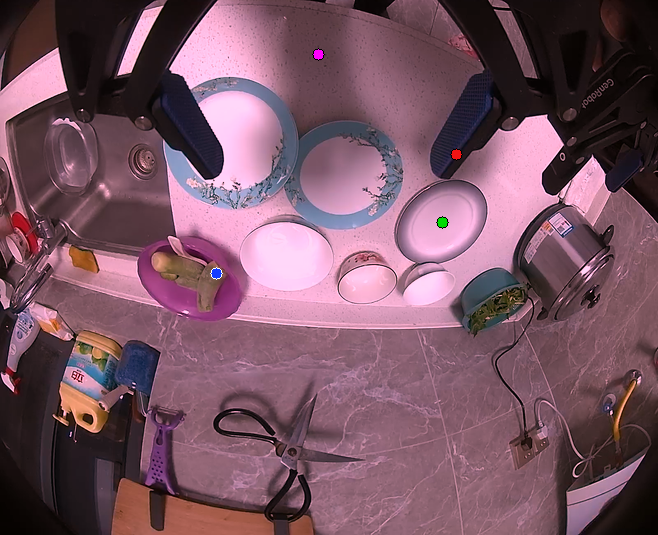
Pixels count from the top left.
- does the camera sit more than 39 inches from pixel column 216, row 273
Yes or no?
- No.
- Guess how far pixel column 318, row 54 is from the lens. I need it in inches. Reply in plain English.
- Looks like 10.0 inches.
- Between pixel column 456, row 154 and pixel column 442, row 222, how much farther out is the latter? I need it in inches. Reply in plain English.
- Approximately 14.4 inches.
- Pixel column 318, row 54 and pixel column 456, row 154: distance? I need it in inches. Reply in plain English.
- The distance is about 11.1 inches.
